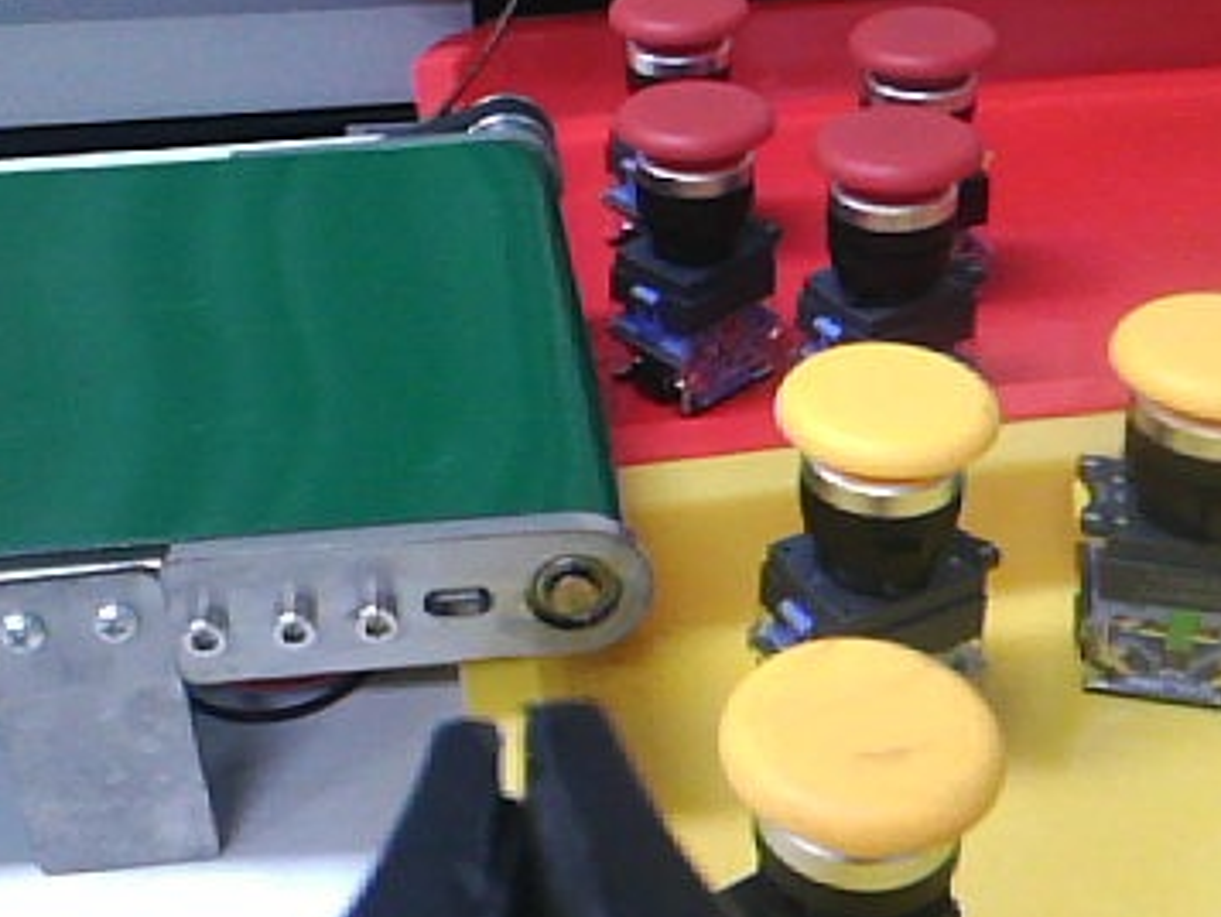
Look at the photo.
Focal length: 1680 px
Would cropping away the right half of this picture keep the yellow button located at x=863, y=747 in view?
[A] no
[B] yes
Answer: A
Suppose someone stood far beyond both objects, looking straight back toward the camera. Which would be nearer to them, the red button located at x=678, y=124 or the yellow button located at x=863, y=747?
[A] the yellow button
[B] the red button
Answer: B
Suppose we store range-from-camera for the red button located at x=678, y=124 and the yellow button located at x=863, y=747. Which gets the maximum of the two ranges, the red button located at x=678, y=124 or the yellow button located at x=863, y=747?
[A] the yellow button
[B] the red button
Answer: B
Turn the image a quarter turn counterclockwise. Which of the red button located at x=678, y=124 or the yellow button located at x=863, y=747 would then be further left?
[A] the yellow button
[B] the red button
Answer: B
